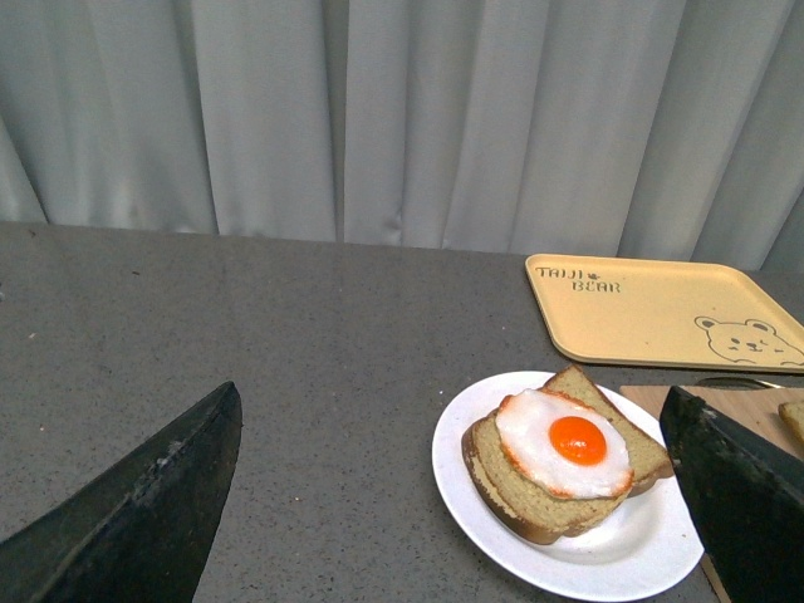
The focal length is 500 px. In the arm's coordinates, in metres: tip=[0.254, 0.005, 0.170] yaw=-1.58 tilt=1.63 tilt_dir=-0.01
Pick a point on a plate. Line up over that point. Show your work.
Plate: pixel (628, 558)
Going straight down, the gripper lands: below the picture
Offset right in the picture ≈ 0.149 m
Offset up in the picture ≈ 0.140 m
Picture right, in the arm's axes = (cos(yaw), sin(yaw)) = (cos(-1.58), sin(-1.58)) = (-0.009, -1.000)
Picture up, in the arm's axes = (-sin(yaw), cos(yaw)) = (1.000, -0.009)
Move = offset right × picture right + offset up × picture up = 0.149 × (-0.009, -1.000) + 0.140 × (1.000, -0.009) = (0.139, -0.150) m
Target = tip + move = (0.254, 0.005) + (0.139, -0.150) = (0.393, -0.145) m
Length of the move = √(0.139² + (-0.150)²) = 0.205 m
Lined up before moving (within 0.02 m)? 0.205 ≥ 0.02, so no
